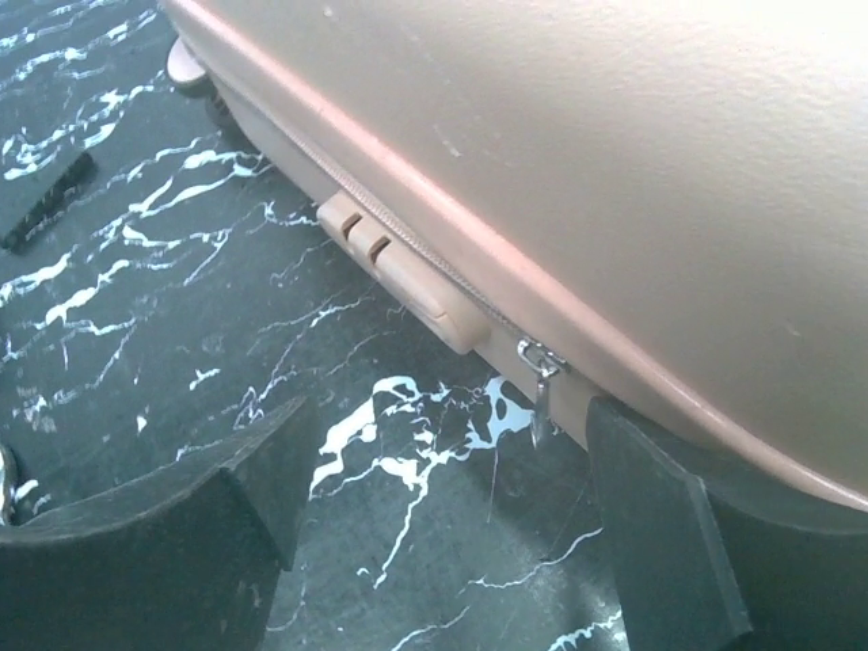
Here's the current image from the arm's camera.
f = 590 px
lateral correction for the luggage located at x=697, y=163: right
